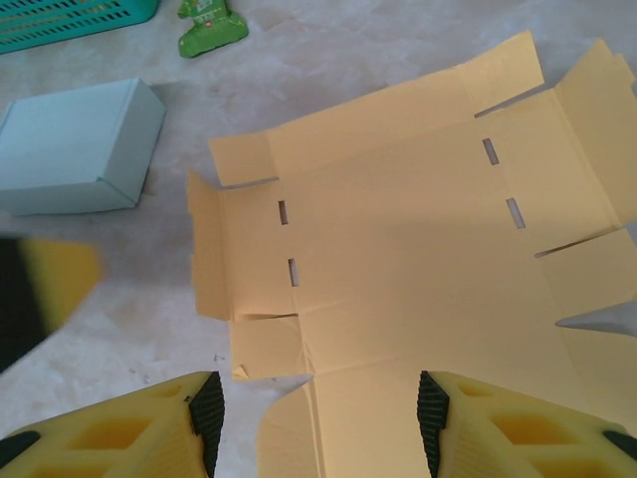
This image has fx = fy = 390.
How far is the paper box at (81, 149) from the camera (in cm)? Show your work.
Real span ≈ 11.0 cm
Edge pixels: (80, 88), (84, 211)
Span in the image = √((84 − 80)² + (211 − 88)²) = 123 px
Depth = focal length × real span ÷ span in the image = 390 × 11.0 ÷ 123 = 34.9 cm
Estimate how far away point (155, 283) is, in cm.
29.8
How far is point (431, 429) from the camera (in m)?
0.085
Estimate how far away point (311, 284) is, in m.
0.260
